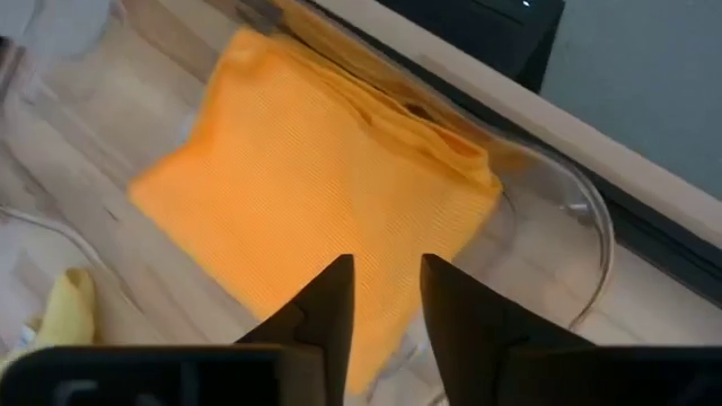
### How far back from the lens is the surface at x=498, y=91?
19.7 cm

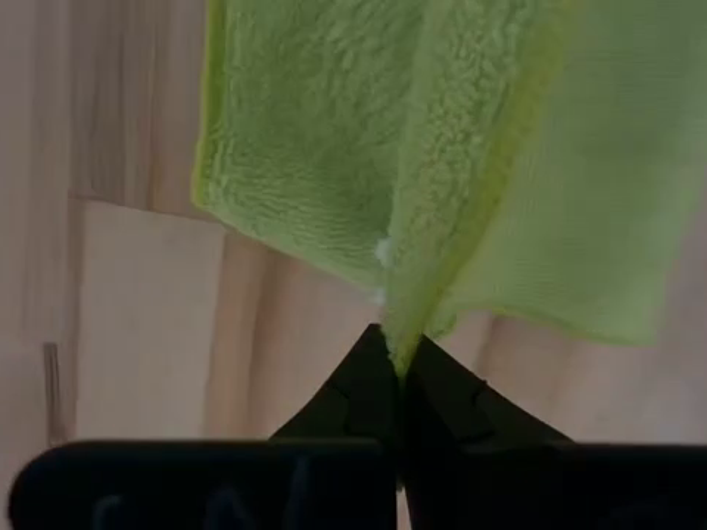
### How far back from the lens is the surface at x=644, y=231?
15.3 cm

